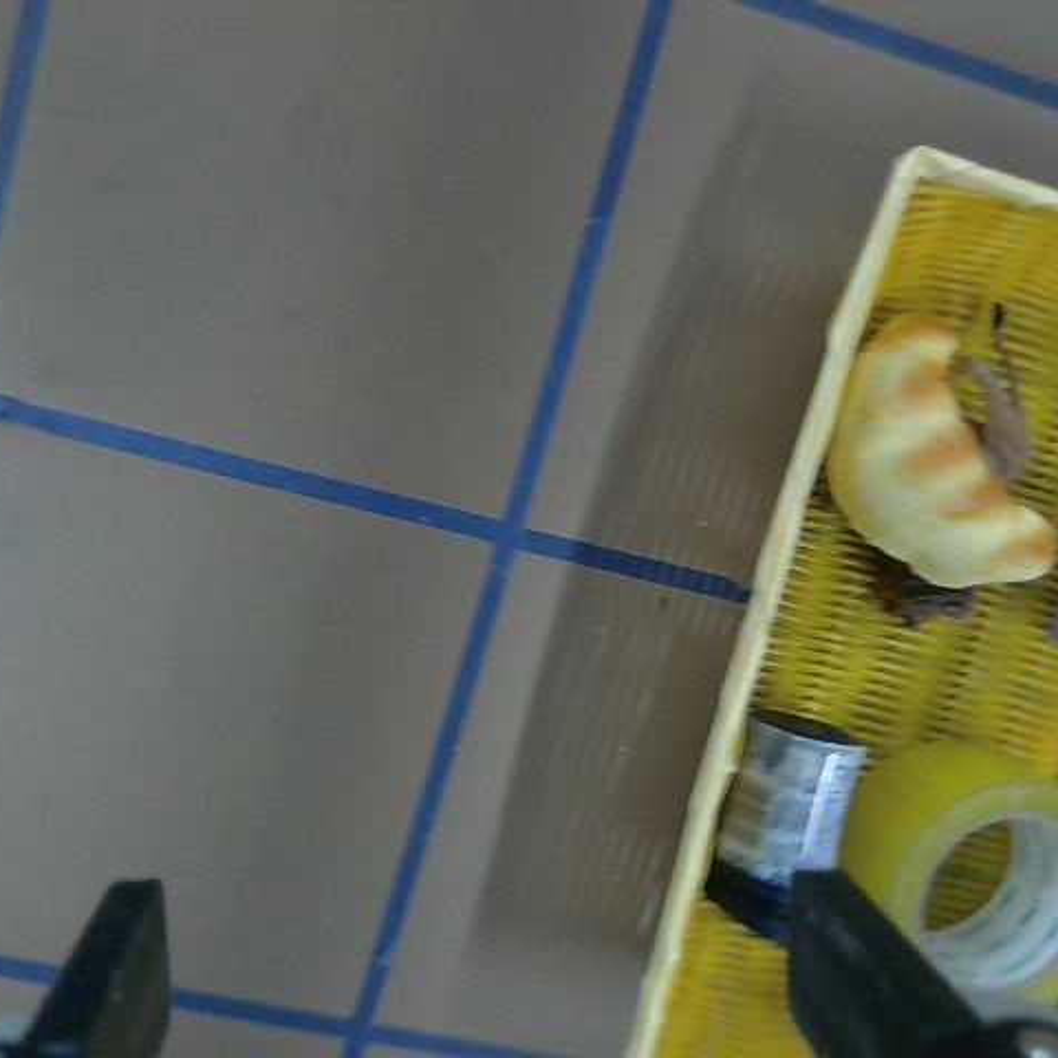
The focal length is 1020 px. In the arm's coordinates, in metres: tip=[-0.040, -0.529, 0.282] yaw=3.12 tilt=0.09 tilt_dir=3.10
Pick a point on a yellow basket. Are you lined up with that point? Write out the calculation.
Yellow basket: at (970, 236)
Going straight down, the gripper lands at: (364, 603)
Error right in the image ≈ 0.262 m
Error up in the image ≈ 0.154 m
Image right, in the arm's axes = (cos(yaw), sin(yaw)) = (cos(3.12), sin(3.12)) = (-1.000, 0.022)
Image up, in the arm's axes = (-sin(yaw), cos(yaw)) = (-0.022, -1.000)
Move = error right * image right + error up * image up = 0.262 * (-1.000, 0.022) + 0.154 * (-0.022, -1.000) = (-0.265, -0.148) m
New position = tip + move = (-0.040, -0.529) + (-0.265, -0.148) = (-0.305, -0.677) m
Distance to move = sqrt((-0.265)^2 + (-0.148)^2) = 0.304 m
Lined up (within 0.02 m)? 0.304 >= 0.02, so no
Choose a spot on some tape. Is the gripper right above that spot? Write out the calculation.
Tape: at (1030, 942)
Going straight down, the gripper lands at: (364, 603)
Error right in the image ≈ 0.299 m
Error up in the image ≈ -0.162 m
Image right, in the arm's axes = (cos(yaw), sin(yaw)) = (cos(3.12), sin(3.12)) = (-1.000, 0.022)
Image up, in the arm's axes = (-sin(yaw), cos(yaw)) = (-0.022, -1.000)
Move = error right * image right + error up * image up = 0.299 * (-1.000, 0.022) + (-0.162) * (-0.022, -1.000) = (-0.295, 0.169) m
New position = tip + move = (-0.040, -0.529) + (-0.295, 0.169) = (-0.335, -0.360) m
Distance to move = sqrt((-0.295)^2 + 0.169^2) = 0.340 m
Lined up (within 0.02 m)? 0.340 >= 0.02, so no
